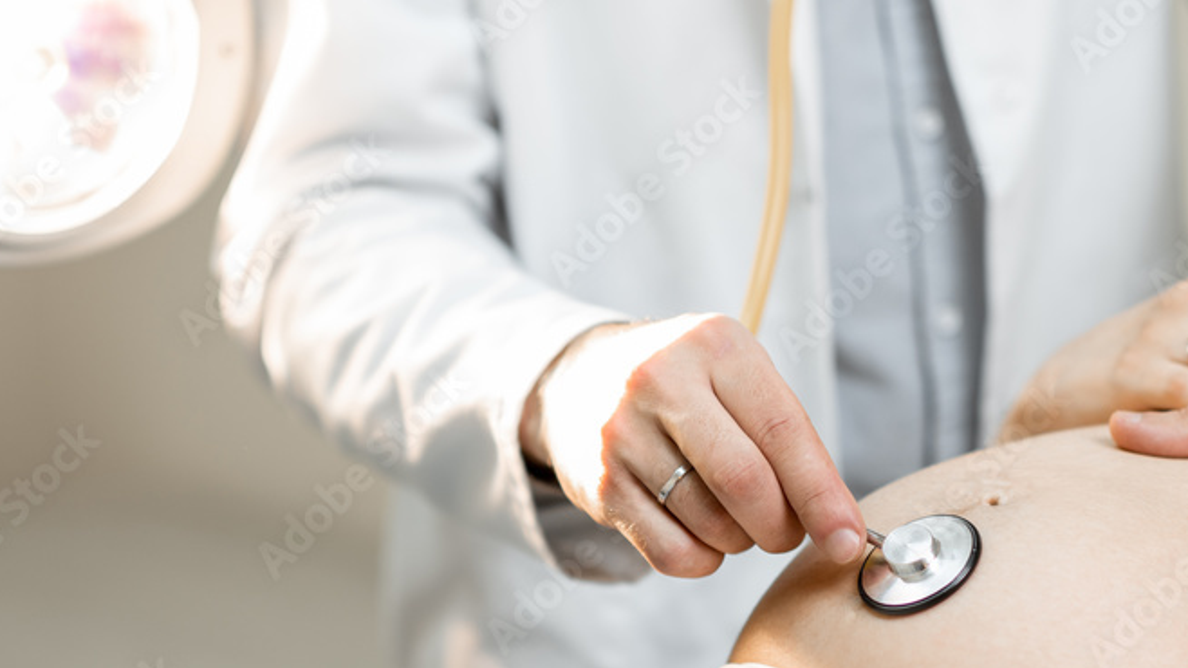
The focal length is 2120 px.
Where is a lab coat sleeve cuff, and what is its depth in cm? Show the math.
Position in the image: (544, 495)
Edges: (555, 293), (573, 575)
Span in the image = √((573 − 555)² + (575 − 293)²) = 283 px
Actual span ≈ 12.4 cm
Distance = focal length × actual span ÷ span in the image = 2120 × 12.4 ÷ 283 = 92.9 cm
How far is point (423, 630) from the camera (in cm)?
119.1
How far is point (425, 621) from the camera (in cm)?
118.8
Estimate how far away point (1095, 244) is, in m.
1.153
